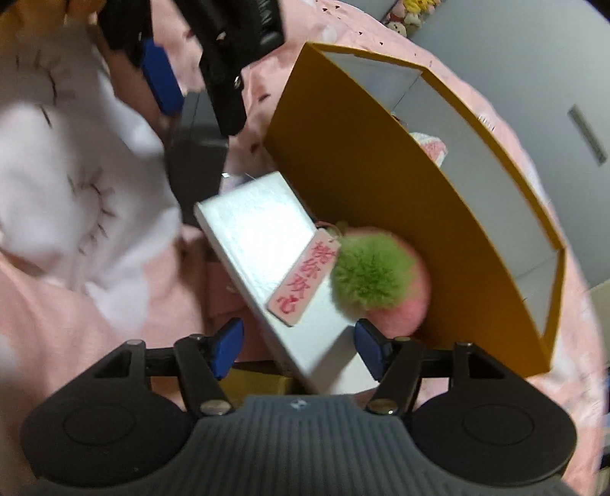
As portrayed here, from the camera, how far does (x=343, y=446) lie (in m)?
0.044

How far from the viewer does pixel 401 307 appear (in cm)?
15.1

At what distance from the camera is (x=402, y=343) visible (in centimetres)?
9.2

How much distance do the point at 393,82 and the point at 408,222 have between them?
21.9 centimetres

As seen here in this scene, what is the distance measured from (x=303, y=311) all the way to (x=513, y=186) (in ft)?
0.987

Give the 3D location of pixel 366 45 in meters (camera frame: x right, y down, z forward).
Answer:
(0.150, -0.468, 0.497)

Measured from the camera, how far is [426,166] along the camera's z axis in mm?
149

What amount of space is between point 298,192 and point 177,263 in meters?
0.125

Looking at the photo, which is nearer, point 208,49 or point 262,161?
point 208,49

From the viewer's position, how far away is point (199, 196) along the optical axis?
164 mm

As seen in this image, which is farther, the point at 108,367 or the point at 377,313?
the point at 377,313

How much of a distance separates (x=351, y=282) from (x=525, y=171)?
2.876 feet

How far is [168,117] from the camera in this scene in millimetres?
164

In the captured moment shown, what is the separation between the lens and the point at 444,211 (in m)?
0.152

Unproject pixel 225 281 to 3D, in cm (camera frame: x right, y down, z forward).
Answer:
(-4.7, 1.6, 18.0)

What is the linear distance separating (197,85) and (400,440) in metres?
0.234

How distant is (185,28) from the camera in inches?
6.12

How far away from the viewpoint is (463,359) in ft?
0.241

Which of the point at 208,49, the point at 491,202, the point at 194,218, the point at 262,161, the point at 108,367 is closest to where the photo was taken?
the point at 108,367

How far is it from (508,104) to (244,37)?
2.173 m

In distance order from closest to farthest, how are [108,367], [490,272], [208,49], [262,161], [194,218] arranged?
1. [108,367]
2. [208,49]
3. [490,272]
4. [194,218]
5. [262,161]

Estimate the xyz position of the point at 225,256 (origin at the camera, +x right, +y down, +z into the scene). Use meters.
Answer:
(-0.037, 0.001, 0.142)

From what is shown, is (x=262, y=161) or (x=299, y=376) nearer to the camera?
(x=299, y=376)
